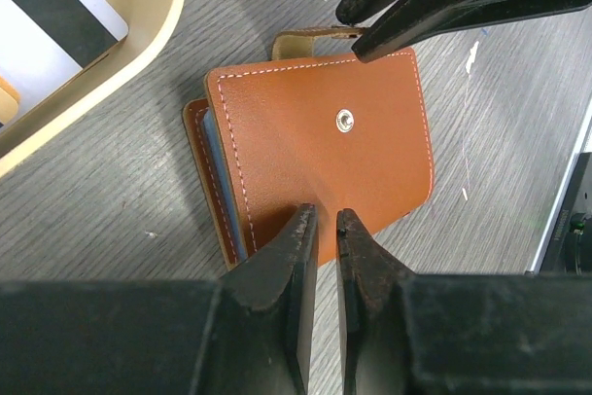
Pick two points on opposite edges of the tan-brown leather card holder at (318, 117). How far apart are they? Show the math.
Real size: about 7.5 cm
Edge pixels: (298, 59), (323, 261)
Size in pixels = sqrt((323 - 298)^2 + (261 - 59)^2) = 204 px
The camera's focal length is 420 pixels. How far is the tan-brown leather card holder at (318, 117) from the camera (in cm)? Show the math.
Distance from the camera = focal length * real size / size in pixels = 420 * 7.5 / 204 = 15.4 cm
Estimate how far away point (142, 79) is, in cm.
13.3
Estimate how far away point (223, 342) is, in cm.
4.0
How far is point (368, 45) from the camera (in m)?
0.137
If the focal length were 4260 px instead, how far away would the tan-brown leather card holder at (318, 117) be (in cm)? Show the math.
Distance from the camera = focal length * real size / size in pixels = 4260 * 7.5 / 204 = 156.6 cm
